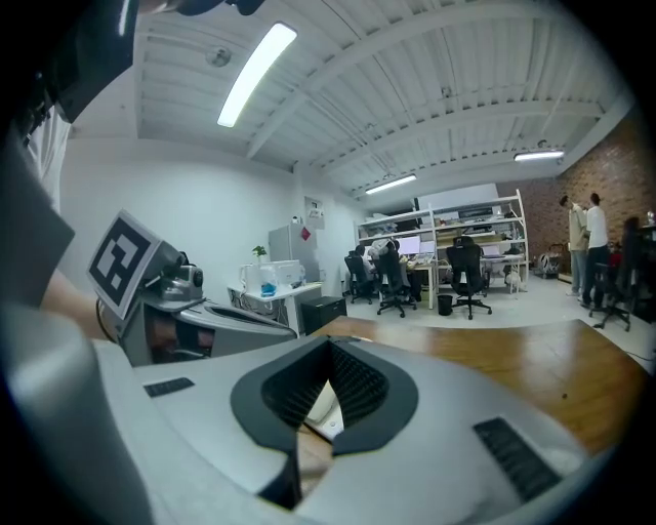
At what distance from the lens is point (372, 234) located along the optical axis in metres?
4.289

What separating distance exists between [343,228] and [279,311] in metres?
2.523

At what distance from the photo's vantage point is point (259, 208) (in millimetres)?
2211

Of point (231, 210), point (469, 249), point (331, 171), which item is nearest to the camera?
point (469, 249)

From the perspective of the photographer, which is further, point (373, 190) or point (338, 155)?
point (373, 190)

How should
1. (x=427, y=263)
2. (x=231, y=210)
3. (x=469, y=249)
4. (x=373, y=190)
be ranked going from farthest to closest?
1. (x=373, y=190)
2. (x=427, y=263)
3. (x=231, y=210)
4. (x=469, y=249)

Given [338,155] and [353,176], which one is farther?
[353,176]

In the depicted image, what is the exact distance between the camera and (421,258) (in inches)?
97.87

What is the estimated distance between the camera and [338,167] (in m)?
2.694

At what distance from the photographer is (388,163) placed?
286.5 cm

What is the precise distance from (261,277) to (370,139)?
8.730 feet

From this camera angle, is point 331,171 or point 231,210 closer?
point 231,210

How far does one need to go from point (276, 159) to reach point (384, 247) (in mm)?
2469

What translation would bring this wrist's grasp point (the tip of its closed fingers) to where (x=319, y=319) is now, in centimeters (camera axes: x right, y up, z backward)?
(-8.5, -56.9, -145.5)

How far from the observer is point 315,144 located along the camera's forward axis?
2.216 m

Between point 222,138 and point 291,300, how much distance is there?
2.481 m

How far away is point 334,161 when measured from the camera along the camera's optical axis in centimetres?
271.5

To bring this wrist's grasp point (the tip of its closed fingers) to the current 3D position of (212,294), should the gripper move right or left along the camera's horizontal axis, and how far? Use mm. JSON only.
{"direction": "left", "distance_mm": 1450}

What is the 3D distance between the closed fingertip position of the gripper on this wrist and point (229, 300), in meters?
2.193

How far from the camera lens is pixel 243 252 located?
2.007 metres

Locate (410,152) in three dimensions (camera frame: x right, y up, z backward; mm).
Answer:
(1596, 2094, -2422)

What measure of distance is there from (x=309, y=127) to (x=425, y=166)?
274.9cm

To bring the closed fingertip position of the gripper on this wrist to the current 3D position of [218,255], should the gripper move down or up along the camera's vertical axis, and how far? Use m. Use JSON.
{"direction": "up", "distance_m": 0.112}

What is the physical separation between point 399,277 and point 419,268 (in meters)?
0.469

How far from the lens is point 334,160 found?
2.711 metres

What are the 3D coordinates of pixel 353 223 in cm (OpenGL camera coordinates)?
(68.7, 102.4, -412.9)

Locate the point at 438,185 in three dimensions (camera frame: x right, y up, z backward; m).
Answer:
(2.645, 1.809, -3.033)
